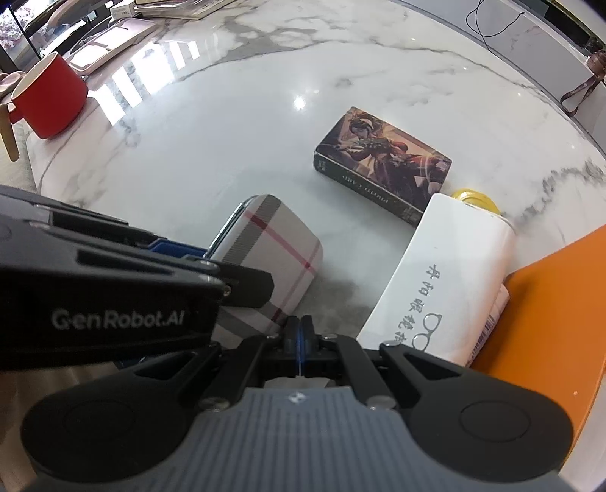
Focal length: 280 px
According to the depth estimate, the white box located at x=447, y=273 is 127 millimeters from the camera.
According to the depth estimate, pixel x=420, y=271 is 136 millimeters from the camera.
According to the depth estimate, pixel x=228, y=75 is 247 millimeters from the camera.
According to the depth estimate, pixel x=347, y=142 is 184 millimeters from the camera.
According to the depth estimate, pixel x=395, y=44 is 262 millimeters from the camera.
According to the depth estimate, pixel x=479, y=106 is 230 millimeters from the camera.
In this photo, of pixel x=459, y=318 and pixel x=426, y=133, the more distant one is pixel x=426, y=133.
